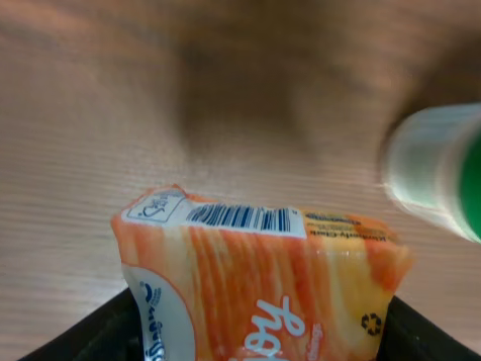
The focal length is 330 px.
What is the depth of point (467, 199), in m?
0.137
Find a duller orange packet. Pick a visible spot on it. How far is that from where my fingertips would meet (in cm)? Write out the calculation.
Where the fingertips would meet: pixel (249, 298), depth ~ 9.5 cm
Duller orange packet: pixel (263, 283), depth ~ 7.5 cm
Forward = object depth - fingertip depth = 7.5 - 9.5 = -2.0 cm
Right of the fingertips ~ 0.3 cm
Down from the fingertips ~ -1.1 cm
Straight-line distance = sqrt(forward**2 + right**2 + down**2) = sqrt((-2.0)**2 + 0.3**2 + (-1.1)**2) = 2.3 cm
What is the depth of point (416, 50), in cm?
18.8
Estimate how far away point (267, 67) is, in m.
0.177
